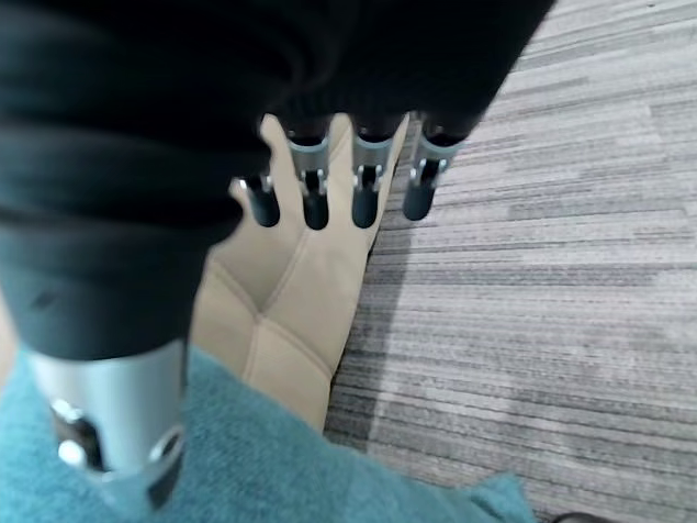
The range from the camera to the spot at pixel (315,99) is 3 inches.
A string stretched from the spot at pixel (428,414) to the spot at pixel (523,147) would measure 18 inches.
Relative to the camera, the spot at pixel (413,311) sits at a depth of 19 inches.
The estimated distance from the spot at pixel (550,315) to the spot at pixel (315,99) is 17 inches.
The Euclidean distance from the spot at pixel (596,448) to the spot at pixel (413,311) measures 9 inches.
